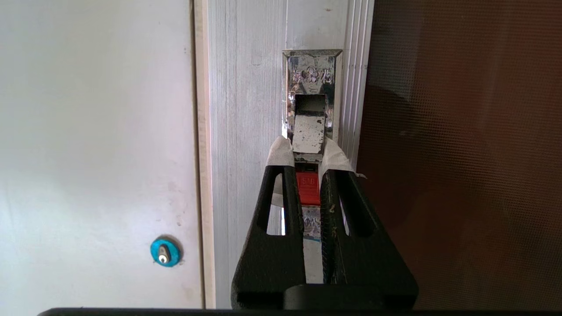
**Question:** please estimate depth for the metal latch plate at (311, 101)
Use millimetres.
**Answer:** Close to 135 mm.

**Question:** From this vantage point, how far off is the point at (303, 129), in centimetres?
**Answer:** The camera is 13.1 cm from the point at (303, 129).

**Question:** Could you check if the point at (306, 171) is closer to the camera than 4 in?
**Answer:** nope

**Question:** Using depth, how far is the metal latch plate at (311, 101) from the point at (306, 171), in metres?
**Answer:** 0.034 m

